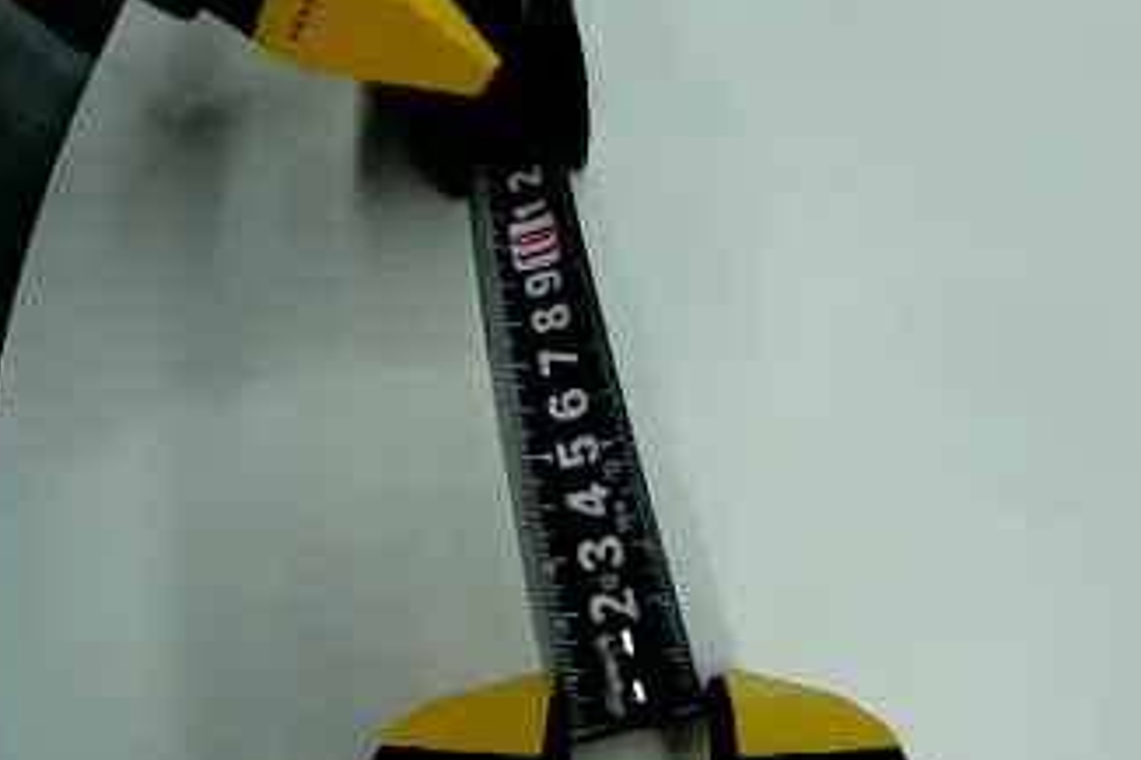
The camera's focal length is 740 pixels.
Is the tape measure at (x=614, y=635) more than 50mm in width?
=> no
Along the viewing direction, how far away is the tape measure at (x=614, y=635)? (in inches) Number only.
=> 4.7
